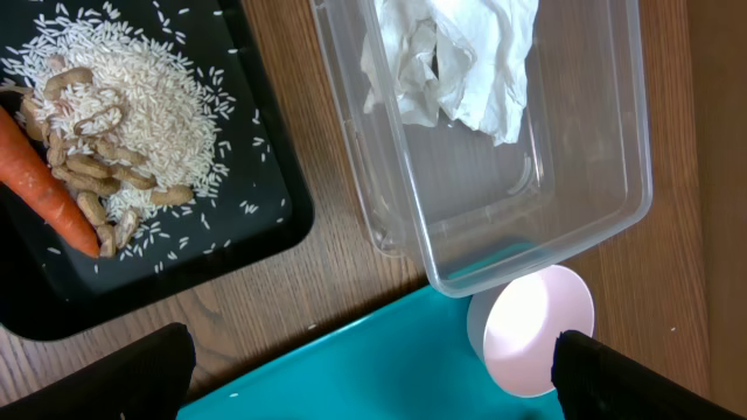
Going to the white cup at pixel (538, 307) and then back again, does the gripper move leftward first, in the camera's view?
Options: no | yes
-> no
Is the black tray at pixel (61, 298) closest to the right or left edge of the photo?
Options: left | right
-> left
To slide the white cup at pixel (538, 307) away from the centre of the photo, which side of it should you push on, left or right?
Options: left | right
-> left
